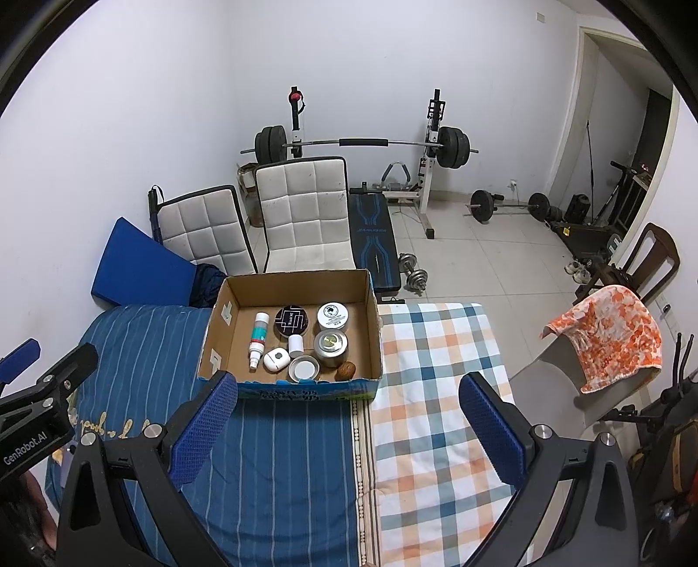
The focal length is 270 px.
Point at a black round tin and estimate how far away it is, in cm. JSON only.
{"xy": [291, 322], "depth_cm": 59.4}
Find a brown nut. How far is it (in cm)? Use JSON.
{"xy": [346, 372], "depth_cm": 51.7}
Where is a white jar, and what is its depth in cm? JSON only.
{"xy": [333, 315], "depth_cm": 58.6}
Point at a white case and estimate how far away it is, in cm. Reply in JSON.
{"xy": [276, 360], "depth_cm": 54.3}
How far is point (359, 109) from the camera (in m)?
1.70
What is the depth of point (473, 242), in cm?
196.9
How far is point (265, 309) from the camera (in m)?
0.65
